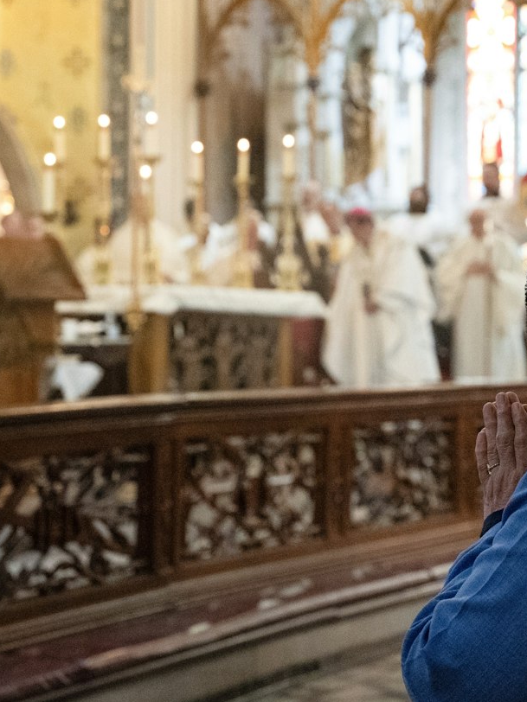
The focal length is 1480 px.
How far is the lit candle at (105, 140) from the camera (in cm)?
833.6
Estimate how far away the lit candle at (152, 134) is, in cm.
1275.0
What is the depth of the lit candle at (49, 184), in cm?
753.5
